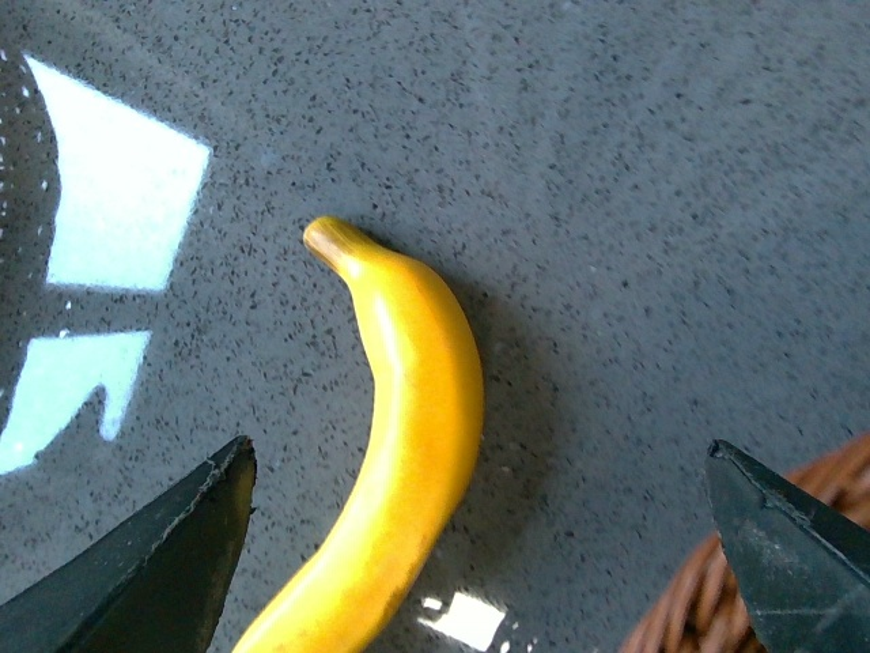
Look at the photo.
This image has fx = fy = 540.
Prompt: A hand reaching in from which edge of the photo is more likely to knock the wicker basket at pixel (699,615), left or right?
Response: right

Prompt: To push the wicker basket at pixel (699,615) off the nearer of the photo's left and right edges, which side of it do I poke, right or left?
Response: left

